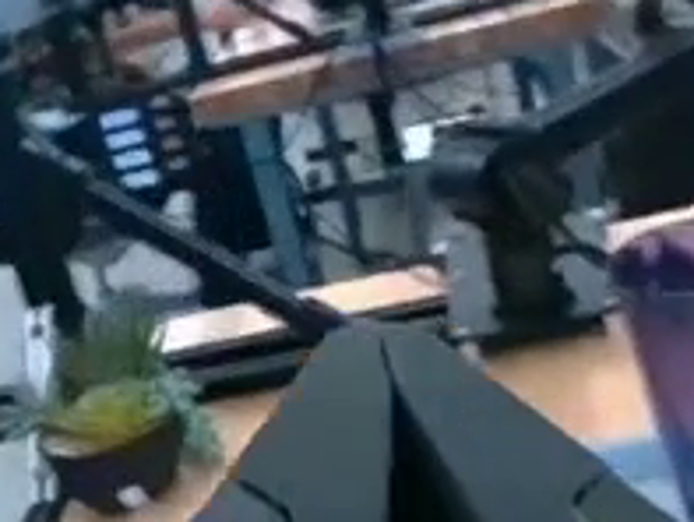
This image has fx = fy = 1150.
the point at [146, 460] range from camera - 784mm.
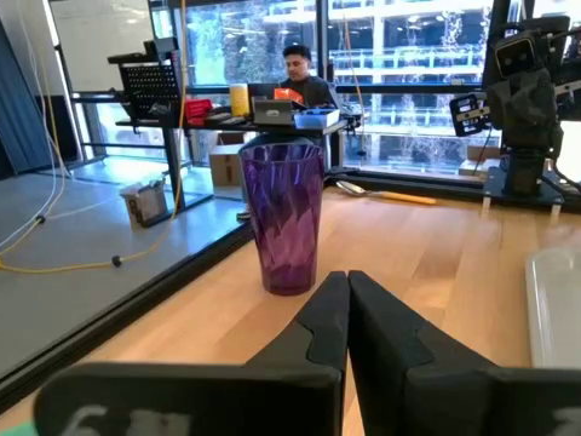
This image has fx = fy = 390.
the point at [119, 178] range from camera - 4257mm.
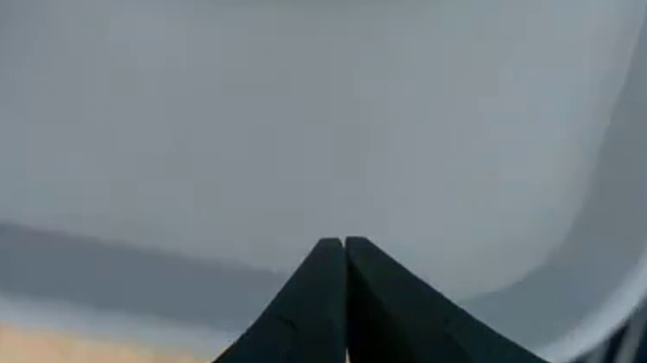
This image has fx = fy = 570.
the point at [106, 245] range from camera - 178mm.
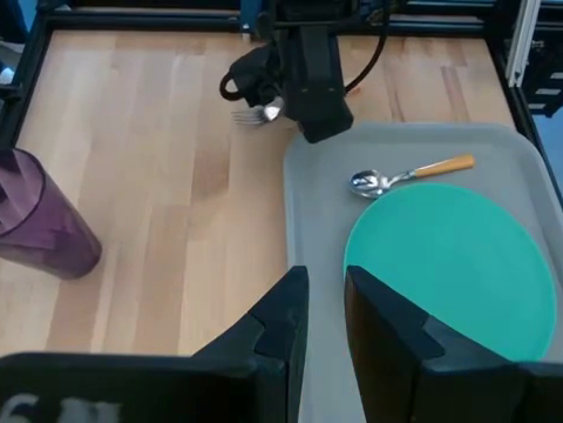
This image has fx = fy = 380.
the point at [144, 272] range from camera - 457mm.
